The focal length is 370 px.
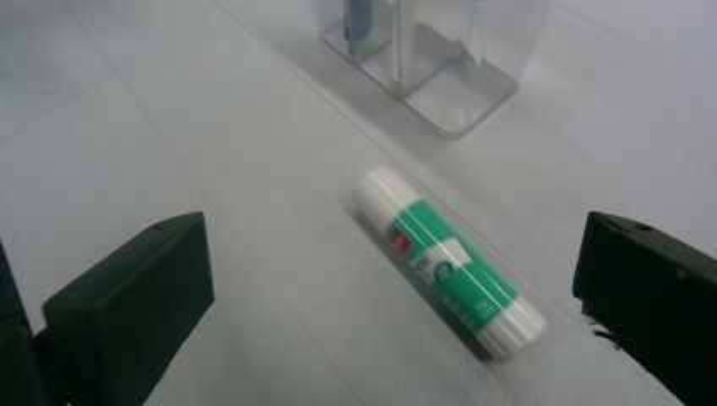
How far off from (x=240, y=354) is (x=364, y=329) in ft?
0.191

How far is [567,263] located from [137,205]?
23.0cm

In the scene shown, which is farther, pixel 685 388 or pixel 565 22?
pixel 565 22

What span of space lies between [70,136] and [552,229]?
0.298 meters

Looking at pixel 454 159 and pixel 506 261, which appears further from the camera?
pixel 454 159

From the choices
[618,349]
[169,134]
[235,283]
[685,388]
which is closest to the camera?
[685,388]

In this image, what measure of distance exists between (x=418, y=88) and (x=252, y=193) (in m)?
0.116

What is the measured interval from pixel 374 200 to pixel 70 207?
186 millimetres

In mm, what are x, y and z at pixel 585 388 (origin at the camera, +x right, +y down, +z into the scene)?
(92, 75, 147)

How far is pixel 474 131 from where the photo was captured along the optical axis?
0.206 m

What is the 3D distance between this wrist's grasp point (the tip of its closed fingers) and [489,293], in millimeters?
60

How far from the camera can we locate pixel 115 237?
0.672 ft

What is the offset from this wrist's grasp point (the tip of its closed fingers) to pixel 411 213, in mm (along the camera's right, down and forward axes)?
(15, -1, 49)

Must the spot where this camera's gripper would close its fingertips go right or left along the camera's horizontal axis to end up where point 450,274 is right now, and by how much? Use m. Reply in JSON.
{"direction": "right", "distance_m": 0.029}

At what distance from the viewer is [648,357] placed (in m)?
0.070

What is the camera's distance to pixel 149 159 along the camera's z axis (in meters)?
0.226

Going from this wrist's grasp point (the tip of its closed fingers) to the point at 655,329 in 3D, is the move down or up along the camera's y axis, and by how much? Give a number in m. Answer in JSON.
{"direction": "down", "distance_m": 0.017}

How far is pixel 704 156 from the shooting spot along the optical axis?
0.183 metres

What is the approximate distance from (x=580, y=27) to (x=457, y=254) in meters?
0.183

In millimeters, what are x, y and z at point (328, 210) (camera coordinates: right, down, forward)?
(-15, 4, 195)

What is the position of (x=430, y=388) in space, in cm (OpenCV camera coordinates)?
(3.0, 7.8, 15.3)

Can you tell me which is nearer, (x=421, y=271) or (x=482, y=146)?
(x=421, y=271)

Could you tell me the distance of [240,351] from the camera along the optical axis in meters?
0.170

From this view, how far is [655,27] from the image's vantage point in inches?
8.78

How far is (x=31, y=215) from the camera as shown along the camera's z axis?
219 mm

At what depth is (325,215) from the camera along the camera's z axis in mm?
194

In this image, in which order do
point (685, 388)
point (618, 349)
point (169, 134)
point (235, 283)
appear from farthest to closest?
1. point (169, 134)
2. point (235, 283)
3. point (618, 349)
4. point (685, 388)
